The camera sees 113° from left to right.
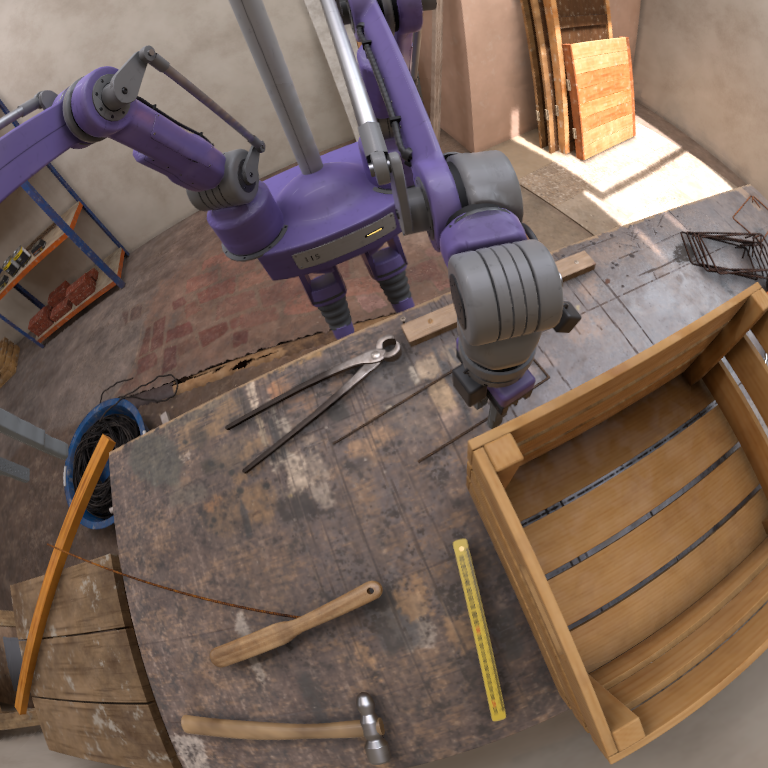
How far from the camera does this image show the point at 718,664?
18.2cm

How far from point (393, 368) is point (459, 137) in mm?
2297

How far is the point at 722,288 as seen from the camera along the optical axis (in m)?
0.51

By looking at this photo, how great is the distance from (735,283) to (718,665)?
661mm

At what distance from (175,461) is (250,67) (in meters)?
2.41

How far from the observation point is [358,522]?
484 mm

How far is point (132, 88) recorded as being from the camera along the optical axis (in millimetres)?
316

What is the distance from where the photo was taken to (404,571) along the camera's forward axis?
44.6 centimetres

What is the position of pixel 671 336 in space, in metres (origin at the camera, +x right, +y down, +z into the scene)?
(0.266, -0.044, 0.291)

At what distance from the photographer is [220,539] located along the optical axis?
0.51 m

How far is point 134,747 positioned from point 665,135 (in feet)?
13.33

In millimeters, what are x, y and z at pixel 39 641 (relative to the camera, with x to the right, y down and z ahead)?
(-848, 634, 537)

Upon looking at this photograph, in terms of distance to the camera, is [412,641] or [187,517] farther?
[187,517]

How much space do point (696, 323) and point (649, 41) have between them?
11.433 feet

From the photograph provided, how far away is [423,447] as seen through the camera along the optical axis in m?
0.51

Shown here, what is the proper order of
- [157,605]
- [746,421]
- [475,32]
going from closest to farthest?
1. [746,421]
2. [157,605]
3. [475,32]

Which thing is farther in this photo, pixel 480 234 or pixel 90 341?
pixel 90 341

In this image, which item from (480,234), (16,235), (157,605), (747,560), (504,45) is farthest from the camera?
(16,235)

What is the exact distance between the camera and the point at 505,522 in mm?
268

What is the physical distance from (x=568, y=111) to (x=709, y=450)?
231.1 centimetres

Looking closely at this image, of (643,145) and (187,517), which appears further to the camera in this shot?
(643,145)

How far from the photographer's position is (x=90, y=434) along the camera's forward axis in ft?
5.20

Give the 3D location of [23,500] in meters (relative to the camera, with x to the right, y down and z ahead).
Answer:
(-2.378, 0.768, 1.711)
